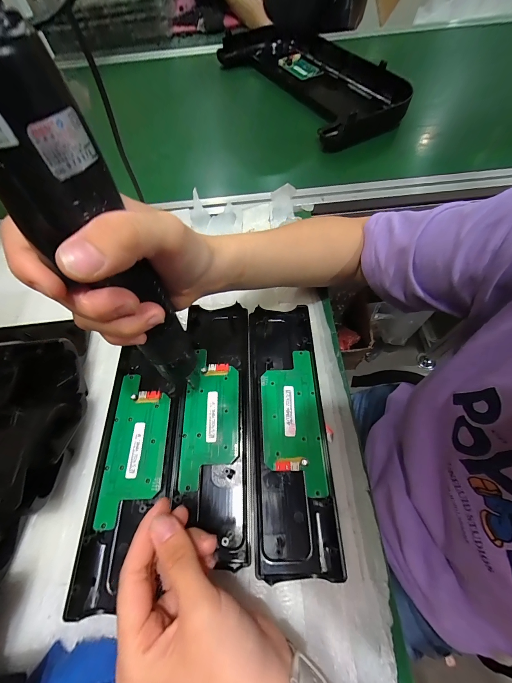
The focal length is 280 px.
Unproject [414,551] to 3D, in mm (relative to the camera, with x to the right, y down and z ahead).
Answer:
(177, 235, 309)

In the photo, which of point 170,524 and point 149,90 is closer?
point 170,524

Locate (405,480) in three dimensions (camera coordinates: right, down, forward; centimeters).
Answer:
(17.6, 16.4, 32.5)

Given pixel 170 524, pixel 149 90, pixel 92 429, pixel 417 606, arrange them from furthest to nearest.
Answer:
1. pixel 149 90
2. pixel 417 606
3. pixel 92 429
4. pixel 170 524

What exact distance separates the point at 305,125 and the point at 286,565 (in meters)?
0.772

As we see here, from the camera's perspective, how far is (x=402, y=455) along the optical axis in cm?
33.3

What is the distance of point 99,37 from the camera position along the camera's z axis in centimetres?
80.5

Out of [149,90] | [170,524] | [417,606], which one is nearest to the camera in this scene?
[170,524]

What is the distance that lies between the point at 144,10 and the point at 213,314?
3.064 feet

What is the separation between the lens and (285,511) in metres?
0.239

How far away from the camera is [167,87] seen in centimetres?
82.6

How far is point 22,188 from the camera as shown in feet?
0.329

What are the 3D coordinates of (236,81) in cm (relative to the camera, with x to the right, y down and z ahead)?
(-5.0, -66.3, 70.5)

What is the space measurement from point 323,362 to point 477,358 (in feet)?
0.441

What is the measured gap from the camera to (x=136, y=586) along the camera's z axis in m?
0.163

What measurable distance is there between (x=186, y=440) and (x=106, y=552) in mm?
106

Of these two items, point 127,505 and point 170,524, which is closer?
point 170,524

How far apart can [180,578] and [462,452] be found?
23.3cm

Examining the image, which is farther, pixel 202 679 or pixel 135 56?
pixel 135 56

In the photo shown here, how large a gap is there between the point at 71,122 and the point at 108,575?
0.301 m

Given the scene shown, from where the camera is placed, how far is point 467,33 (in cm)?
68.4

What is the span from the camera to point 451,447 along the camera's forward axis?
0.808ft

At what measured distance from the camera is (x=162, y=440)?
267 millimetres
